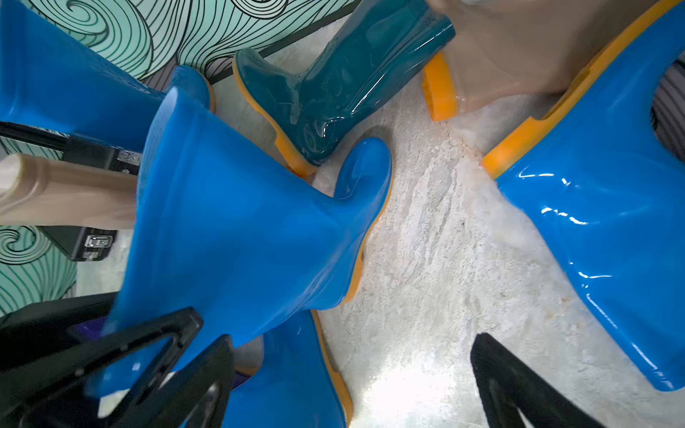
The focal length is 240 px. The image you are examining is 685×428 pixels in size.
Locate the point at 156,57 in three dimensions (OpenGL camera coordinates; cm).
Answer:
(-42.0, 31.3, -52.4)

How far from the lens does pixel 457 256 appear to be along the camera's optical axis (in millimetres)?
337

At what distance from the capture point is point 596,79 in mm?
237

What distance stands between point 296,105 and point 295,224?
248 millimetres

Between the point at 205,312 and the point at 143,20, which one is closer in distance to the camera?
the point at 205,312

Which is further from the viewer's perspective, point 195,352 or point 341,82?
point 341,82

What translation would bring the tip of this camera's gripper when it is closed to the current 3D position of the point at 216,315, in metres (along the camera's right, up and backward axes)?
(-0.089, -0.014, -0.065)

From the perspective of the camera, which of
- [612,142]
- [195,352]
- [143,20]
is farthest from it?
[143,20]

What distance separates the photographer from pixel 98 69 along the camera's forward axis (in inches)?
12.92

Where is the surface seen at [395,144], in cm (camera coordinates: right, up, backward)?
(7.7, 10.1, -38.8)

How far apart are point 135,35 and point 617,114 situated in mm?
771

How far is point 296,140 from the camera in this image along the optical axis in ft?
1.221

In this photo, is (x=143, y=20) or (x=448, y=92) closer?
(x=448, y=92)

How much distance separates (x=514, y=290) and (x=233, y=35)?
0.662m

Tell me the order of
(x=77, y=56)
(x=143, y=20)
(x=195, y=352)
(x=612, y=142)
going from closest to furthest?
1. (x=195, y=352)
2. (x=612, y=142)
3. (x=77, y=56)
4. (x=143, y=20)

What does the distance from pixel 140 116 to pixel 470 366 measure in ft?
1.931

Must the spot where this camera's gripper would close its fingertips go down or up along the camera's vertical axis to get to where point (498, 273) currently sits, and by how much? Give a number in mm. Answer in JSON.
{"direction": "down", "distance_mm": 25}

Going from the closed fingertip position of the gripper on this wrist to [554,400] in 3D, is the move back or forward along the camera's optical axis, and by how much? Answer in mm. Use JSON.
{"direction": "back", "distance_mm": 31}

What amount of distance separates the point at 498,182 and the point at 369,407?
0.341 metres

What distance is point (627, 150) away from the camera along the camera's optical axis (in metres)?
0.248

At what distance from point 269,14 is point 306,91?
233mm

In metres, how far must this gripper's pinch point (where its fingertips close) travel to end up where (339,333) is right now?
0.311

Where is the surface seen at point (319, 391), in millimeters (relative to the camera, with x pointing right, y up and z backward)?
(-39, -225, -322)

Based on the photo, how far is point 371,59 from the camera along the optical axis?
0.327 m

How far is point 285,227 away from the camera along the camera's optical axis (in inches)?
7.26

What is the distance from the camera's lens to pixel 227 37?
50.4 cm

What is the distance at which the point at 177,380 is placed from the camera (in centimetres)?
7.3
